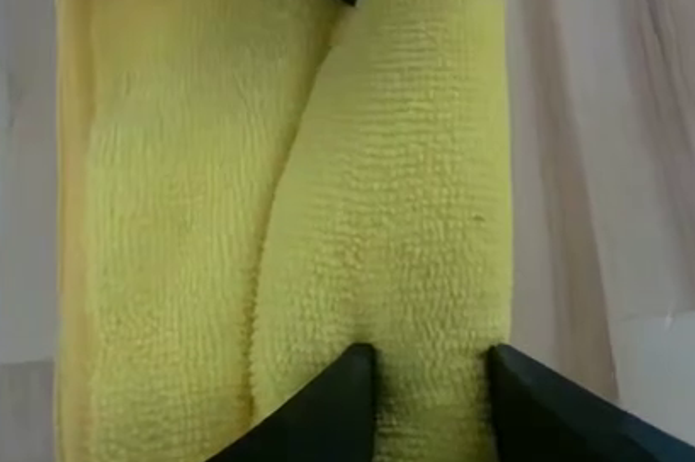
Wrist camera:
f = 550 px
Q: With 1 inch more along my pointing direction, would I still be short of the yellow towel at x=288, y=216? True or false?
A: false
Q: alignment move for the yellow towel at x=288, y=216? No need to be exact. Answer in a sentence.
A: Move the gripper 1 inch to the left and 1 inch up.
